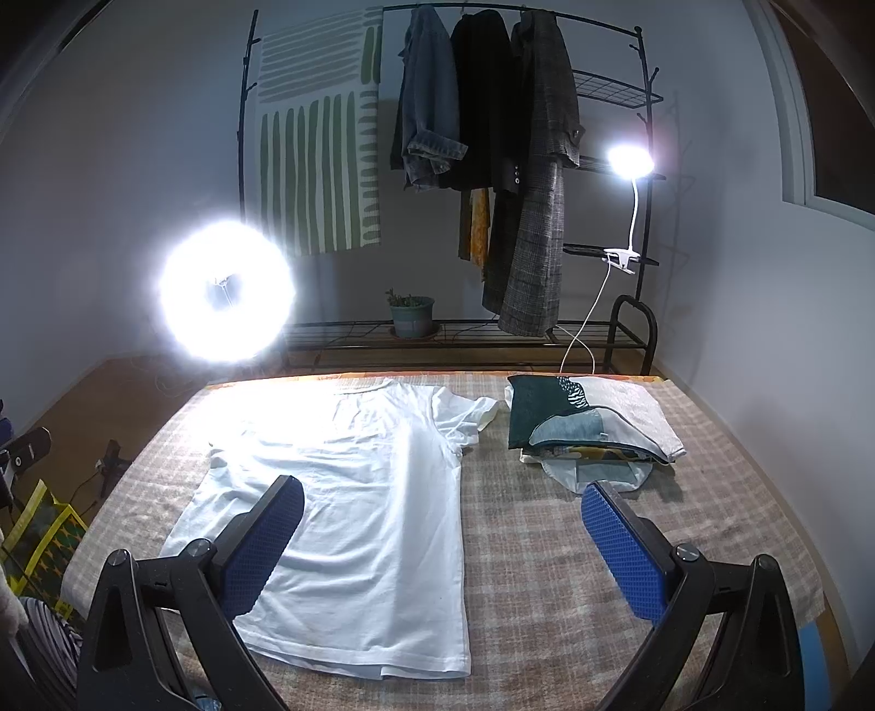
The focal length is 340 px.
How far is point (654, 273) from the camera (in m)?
1.425
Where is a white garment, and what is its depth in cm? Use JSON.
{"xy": [362, 593], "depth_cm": 29.1}
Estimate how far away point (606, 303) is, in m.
1.619
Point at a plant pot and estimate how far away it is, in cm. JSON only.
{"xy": [411, 319], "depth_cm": 109.1}
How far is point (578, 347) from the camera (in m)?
1.137
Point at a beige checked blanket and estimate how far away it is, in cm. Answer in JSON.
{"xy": [554, 630], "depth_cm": 24.7}
